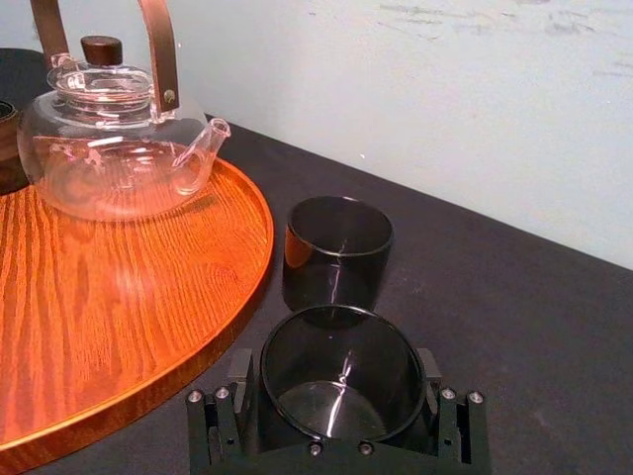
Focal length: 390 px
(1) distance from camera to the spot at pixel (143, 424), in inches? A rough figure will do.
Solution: 7
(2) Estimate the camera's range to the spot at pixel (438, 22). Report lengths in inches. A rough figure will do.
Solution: 14
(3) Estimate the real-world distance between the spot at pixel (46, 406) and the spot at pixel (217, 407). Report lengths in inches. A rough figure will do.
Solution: 4
